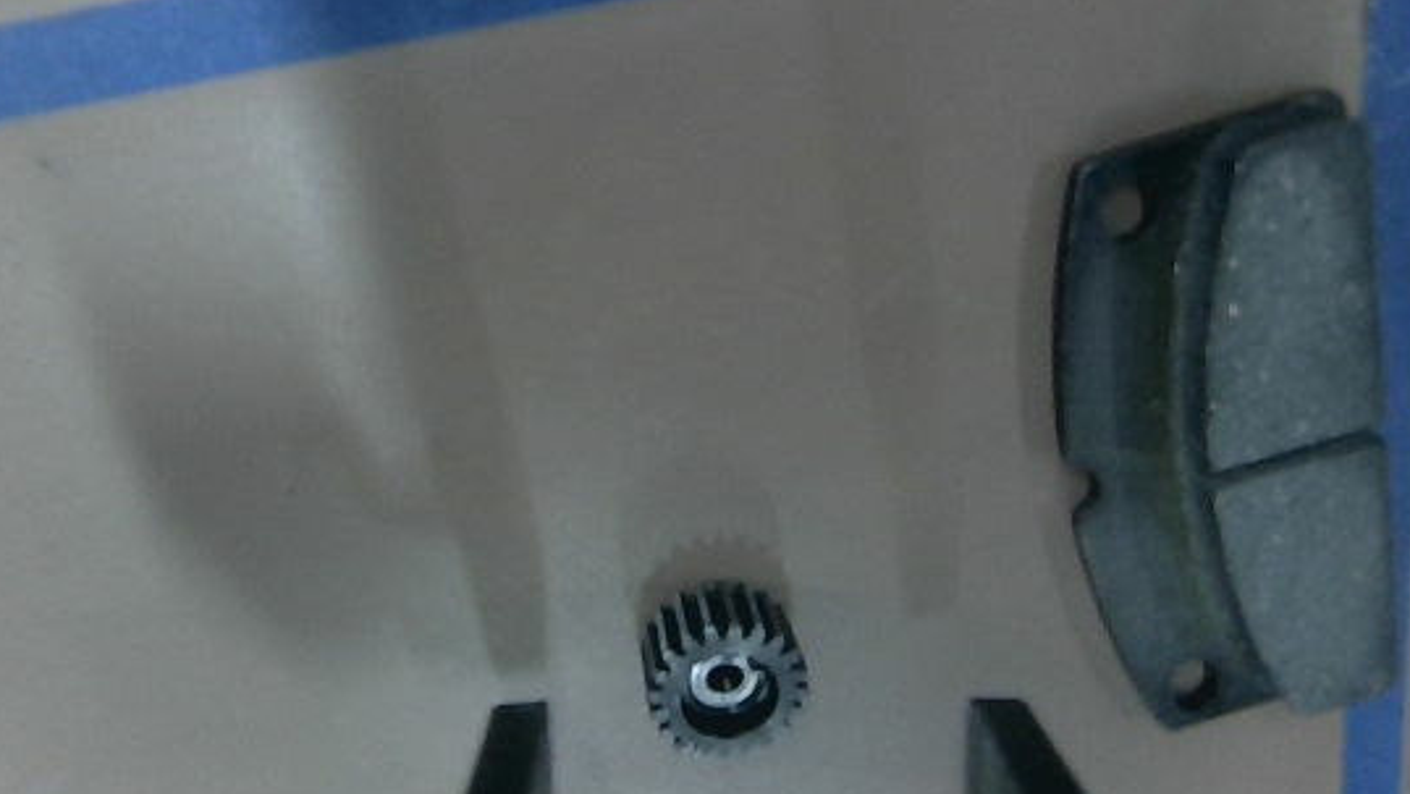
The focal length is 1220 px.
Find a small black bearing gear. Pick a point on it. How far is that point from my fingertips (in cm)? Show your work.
Where the fingertips would meet: pixel (756, 765), depth ≈ 16.0 cm
Small black bearing gear: pixel (722, 653), depth ≈ 16.0 cm
Forward = object depth - fingertip depth = 16.0 - 16.0 = 0.0 cm
Right of the fingertips ≈ -0.5 cm
Down from the fingertips ≈ -1.5 cm
Total distance = √(forward² + right² + down²) = √(0.0² + (-0.5)² + (-1.5)²) = 1.6 cm
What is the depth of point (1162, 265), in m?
0.152
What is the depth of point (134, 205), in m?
0.140
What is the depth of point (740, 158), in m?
0.147
